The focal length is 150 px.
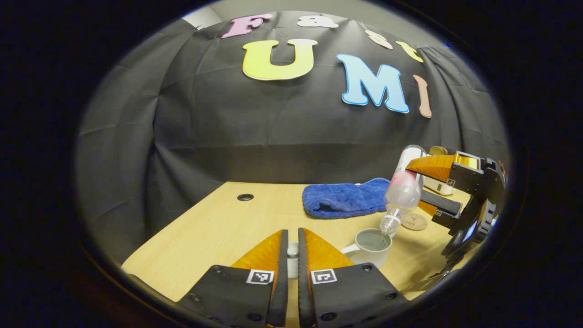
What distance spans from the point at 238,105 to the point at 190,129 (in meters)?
0.253

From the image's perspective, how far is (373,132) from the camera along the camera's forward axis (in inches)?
22.18

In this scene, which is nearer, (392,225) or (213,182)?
(392,225)

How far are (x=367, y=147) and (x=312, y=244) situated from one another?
603 mm

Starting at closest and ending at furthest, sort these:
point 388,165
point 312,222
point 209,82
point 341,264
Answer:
point 341,264
point 312,222
point 209,82
point 388,165

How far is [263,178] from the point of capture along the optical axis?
0.629 meters

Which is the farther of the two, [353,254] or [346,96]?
[346,96]

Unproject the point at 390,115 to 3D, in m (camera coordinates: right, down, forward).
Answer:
(0.469, -0.289, 0.533)

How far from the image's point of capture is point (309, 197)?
438mm

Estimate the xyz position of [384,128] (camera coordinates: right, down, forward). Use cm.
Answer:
(43.3, -21.1, 55.5)

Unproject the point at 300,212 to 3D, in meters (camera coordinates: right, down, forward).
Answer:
(0.025, 0.142, 0.402)

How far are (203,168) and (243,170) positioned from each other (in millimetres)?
202

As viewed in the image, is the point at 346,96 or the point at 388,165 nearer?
the point at 346,96

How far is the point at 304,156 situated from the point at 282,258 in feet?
1.727

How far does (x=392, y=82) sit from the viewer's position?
478 mm

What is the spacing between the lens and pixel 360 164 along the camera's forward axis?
60.7 centimetres

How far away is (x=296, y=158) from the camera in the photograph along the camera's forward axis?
596 millimetres

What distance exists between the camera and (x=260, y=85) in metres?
0.501

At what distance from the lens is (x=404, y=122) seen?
539mm

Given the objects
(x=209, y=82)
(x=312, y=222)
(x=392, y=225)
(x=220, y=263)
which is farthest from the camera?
(x=209, y=82)

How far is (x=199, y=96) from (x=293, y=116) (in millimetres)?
433

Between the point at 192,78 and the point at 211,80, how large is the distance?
11.6cm

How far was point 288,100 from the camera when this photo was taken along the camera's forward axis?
531 millimetres
